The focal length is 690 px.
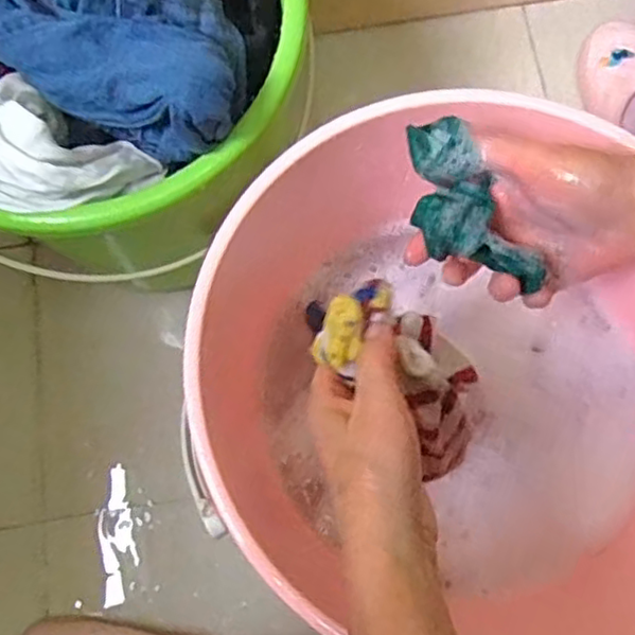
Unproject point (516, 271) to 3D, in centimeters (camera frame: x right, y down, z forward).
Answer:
(11.0, -2.5, 38.1)

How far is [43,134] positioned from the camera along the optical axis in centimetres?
43.0

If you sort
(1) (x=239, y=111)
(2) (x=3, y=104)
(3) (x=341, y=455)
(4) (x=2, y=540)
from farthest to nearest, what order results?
(4) (x=2, y=540) > (1) (x=239, y=111) > (2) (x=3, y=104) > (3) (x=341, y=455)

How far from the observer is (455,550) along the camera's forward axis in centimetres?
49.5

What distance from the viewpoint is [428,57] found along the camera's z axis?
789mm

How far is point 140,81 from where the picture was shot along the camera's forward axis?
41.9 centimetres

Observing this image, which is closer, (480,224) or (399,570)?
(399,570)

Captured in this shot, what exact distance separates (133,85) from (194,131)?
0.05 metres

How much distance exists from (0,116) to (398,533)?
341 mm

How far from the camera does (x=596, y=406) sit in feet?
1.68

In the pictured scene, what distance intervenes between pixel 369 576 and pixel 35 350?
561mm

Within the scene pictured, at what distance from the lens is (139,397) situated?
73.8 centimetres

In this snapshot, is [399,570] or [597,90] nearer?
[399,570]

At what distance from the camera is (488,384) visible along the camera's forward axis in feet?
1.73

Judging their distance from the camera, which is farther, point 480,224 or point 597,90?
point 597,90

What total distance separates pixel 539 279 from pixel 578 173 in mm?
62

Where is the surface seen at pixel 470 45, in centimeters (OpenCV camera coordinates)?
(17.7, -31.6, 79.6)

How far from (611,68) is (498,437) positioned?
45.6cm

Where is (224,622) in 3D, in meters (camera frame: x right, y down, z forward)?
(-0.090, 0.296, 0.678)

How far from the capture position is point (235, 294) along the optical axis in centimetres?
64.0

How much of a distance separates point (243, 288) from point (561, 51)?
0.48m

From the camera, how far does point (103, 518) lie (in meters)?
0.71

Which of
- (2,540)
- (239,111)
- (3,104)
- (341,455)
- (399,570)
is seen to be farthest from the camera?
(2,540)
